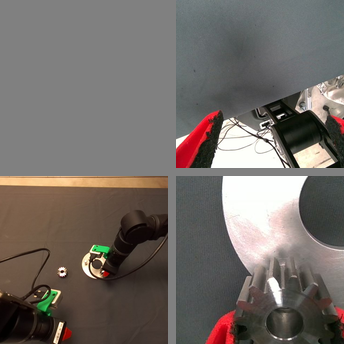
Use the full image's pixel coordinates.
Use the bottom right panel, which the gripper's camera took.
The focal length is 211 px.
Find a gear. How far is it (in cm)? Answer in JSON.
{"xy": [283, 313], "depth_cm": 8.8}
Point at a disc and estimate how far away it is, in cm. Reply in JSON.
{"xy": [269, 223], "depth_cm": 11.7}
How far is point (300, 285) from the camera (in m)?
0.082
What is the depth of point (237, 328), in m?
0.084
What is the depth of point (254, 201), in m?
0.113
